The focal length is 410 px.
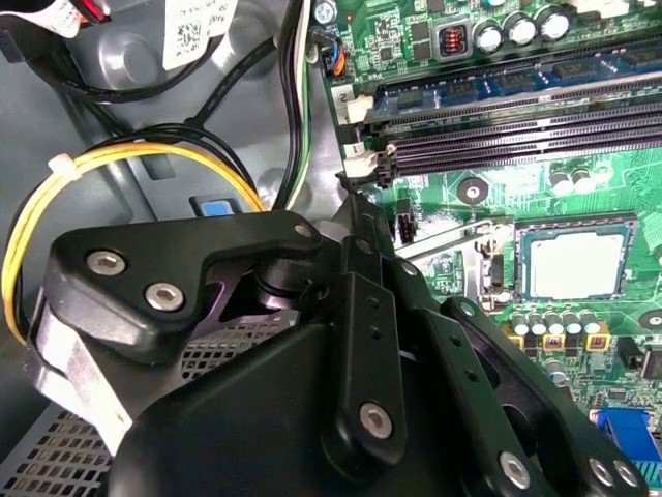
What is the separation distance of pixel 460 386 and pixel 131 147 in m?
0.104

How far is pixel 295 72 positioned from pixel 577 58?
88 mm

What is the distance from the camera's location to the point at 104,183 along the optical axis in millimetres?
187

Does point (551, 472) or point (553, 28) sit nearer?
point (551, 472)

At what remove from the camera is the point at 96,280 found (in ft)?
0.225

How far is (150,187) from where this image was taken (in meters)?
0.206

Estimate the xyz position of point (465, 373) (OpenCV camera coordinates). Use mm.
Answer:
(29, 27, 86)

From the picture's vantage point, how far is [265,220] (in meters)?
0.111

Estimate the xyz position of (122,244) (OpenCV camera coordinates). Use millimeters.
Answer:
(-40, 0, 78)

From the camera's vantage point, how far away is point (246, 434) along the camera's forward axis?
6.0 centimetres

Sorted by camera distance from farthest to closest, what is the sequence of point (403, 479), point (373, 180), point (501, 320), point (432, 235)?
point (501, 320) > point (432, 235) > point (373, 180) > point (403, 479)

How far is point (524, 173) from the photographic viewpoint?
0.154 meters

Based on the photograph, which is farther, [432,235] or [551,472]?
[432,235]

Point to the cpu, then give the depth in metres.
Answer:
[574,264], 0.165 metres

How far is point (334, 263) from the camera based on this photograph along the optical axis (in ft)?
0.390

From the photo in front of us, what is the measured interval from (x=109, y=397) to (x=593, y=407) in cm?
24.8

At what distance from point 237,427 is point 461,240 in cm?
13.7

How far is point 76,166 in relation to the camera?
4.40 inches
